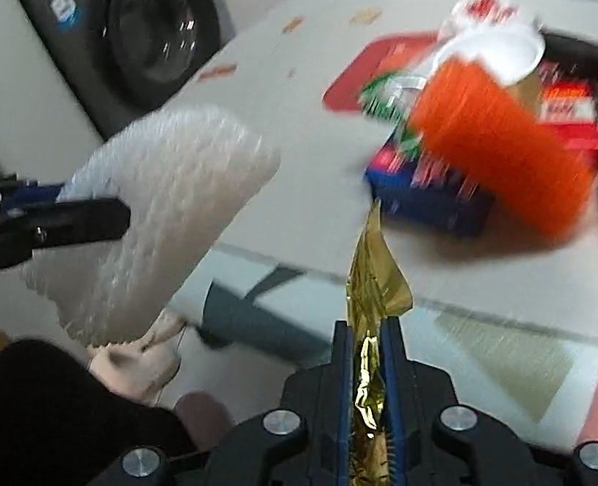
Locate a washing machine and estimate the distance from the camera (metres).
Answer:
(153,21), 1.200 metres

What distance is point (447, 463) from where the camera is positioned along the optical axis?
70mm

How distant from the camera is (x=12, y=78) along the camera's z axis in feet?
2.61

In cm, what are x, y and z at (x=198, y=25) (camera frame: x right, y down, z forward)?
(-32.3, -65.2, 122.9)

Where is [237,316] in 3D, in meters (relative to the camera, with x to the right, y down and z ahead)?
(-0.045, 0.053, 0.320)

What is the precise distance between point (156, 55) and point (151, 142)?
1242 millimetres

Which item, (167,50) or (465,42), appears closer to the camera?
(465,42)

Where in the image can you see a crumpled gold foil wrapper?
[375, 399]

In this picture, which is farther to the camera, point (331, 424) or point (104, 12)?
point (104, 12)

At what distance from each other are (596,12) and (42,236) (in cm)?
62.2

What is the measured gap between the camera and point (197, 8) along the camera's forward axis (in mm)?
1209

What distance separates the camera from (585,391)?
19.5 cm

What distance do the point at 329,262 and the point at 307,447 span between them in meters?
0.24

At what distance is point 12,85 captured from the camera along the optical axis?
2.608 ft

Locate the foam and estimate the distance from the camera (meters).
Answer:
(174, 210), 0.168 meters

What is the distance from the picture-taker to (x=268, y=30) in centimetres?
64.2

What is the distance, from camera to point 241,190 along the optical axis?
169mm

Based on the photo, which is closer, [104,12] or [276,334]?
[276,334]

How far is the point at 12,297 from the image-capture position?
0.83 m

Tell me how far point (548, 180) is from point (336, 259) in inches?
5.96
